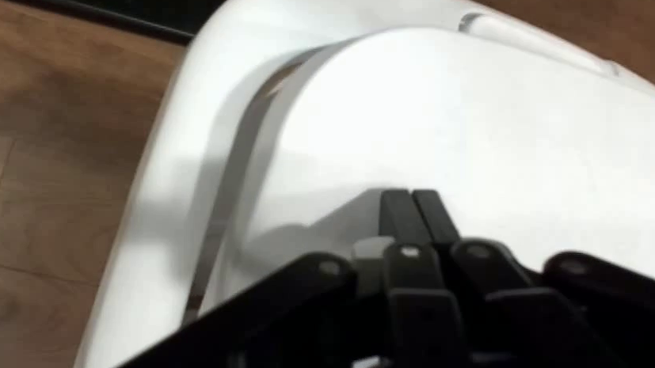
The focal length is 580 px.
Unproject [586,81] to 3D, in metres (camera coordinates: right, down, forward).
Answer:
(0.092, -0.037, 0.210)

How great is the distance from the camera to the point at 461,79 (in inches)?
7.70

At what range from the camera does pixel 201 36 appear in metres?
0.215

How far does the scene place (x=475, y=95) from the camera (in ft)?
0.643

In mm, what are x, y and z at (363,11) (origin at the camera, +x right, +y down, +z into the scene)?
(15, -70, 235)

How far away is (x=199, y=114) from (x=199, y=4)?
568mm

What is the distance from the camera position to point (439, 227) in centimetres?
14.3

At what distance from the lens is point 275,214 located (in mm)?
172

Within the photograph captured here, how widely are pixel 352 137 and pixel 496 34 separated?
0.111m

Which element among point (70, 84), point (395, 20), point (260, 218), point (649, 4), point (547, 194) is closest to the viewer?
point (260, 218)

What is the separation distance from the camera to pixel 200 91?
8.31 inches

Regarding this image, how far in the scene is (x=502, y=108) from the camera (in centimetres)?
19.8

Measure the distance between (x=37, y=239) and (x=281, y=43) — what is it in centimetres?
62.6

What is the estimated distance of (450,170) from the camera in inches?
7.45

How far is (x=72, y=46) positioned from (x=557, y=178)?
71.5 centimetres

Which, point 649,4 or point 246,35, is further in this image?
point 649,4

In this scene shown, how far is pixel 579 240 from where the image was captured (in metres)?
0.200

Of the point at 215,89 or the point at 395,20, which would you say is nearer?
the point at 215,89

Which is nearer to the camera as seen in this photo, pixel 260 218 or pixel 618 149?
pixel 260 218

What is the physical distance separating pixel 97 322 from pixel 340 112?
11.5 cm

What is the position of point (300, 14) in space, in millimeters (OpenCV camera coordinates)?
(-11, -66, 225)

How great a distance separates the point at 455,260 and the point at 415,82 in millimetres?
82

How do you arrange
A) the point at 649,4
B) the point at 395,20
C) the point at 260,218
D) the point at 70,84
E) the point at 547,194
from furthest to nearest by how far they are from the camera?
the point at 649,4 > the point at 70,84 > the point at 395,20 > the point at 547,194 > the point at 260,218
